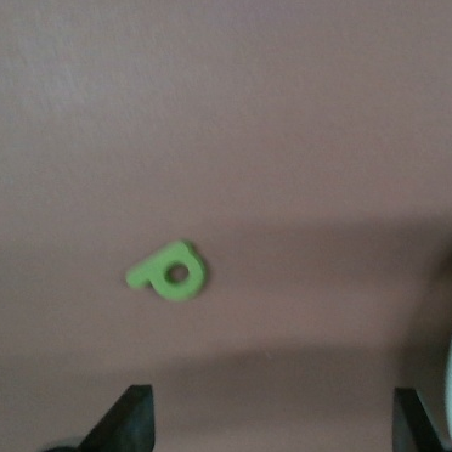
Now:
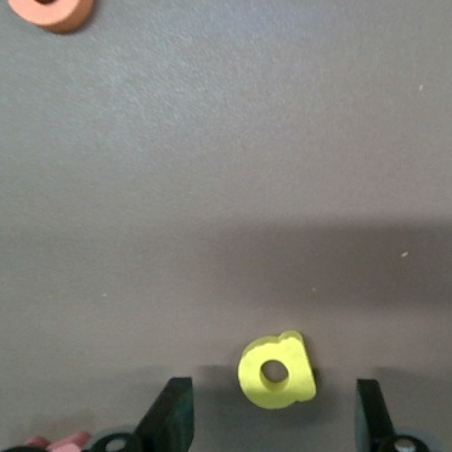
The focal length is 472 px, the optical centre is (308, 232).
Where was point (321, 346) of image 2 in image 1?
out of view
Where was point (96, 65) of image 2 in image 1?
out of view
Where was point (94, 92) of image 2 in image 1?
out of view
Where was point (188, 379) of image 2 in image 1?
on the gripper
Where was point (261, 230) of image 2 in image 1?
out of view
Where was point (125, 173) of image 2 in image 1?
out of view
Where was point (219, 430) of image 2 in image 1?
out of view
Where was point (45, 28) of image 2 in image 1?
out of view
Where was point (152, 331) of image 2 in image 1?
out of view
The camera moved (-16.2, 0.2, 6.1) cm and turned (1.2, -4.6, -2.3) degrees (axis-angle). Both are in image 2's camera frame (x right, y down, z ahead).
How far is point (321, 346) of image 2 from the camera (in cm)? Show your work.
Match in image 1: out of view, so can't triangulate
Depth ≈ 16.9 cm
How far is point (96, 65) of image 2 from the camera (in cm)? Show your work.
Match in image 1: out of view, so can't triangulate
Depth ≈ 15.6 cm
